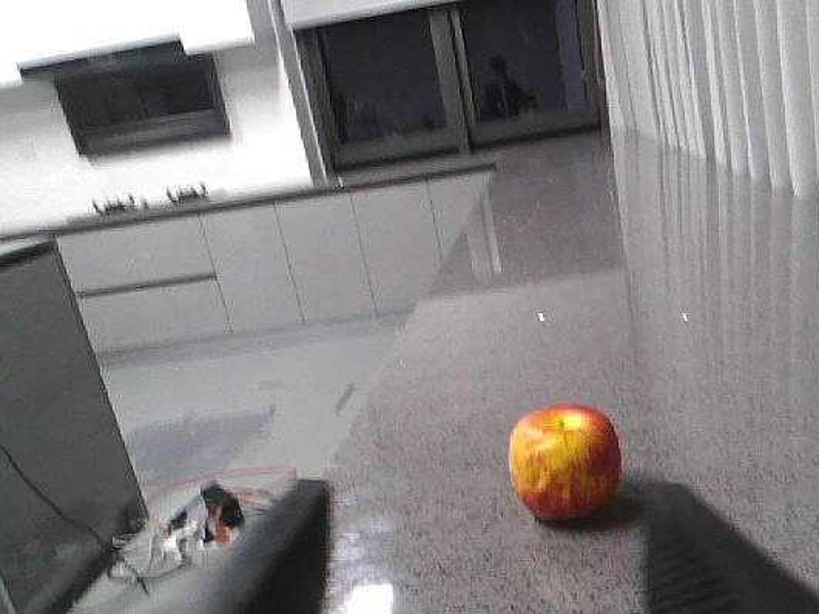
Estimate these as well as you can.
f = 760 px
Query: width of the apple? Answer in millimeters. No need to be exact. Just the number.
Result: 67
Query: How far into the scene is the apple, counting from the camera? Answer in millimeters. No need to be exact. Just the number.
Result: 454
